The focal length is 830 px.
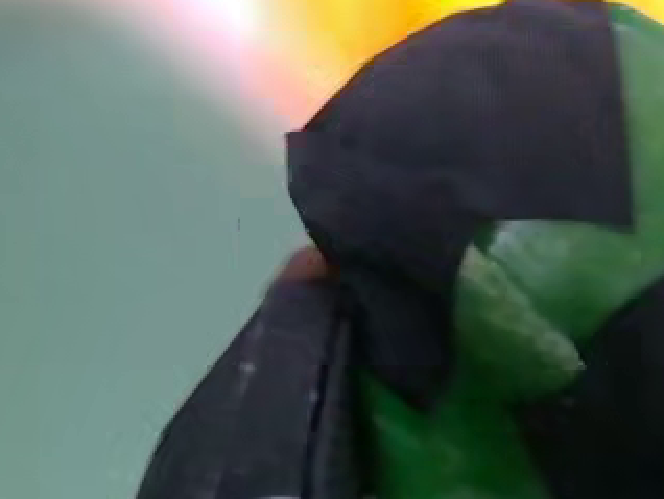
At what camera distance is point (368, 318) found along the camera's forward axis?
0.069 m

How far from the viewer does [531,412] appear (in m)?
0.063

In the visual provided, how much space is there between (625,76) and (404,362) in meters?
0.030

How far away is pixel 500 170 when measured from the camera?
2.45 inches

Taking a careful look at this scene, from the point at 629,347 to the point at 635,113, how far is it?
0.062 ft

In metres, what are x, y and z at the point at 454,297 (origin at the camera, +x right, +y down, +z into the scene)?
(0.009, 0.004, 0.062)

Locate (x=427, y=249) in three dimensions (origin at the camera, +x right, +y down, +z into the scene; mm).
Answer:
(7, 0, 63)

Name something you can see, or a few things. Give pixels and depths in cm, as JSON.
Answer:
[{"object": "dark green-black lumpy ball", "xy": [535, 335], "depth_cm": 6.0}]

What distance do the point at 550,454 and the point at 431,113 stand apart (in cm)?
2.9

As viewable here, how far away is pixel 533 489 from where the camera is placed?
6.6 centimetres

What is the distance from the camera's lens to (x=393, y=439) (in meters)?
0.071

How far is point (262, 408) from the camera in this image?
2.50 inches

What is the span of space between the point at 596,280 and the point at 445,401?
1.6cm

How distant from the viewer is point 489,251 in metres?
0.060

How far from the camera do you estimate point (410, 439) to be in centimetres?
7.0
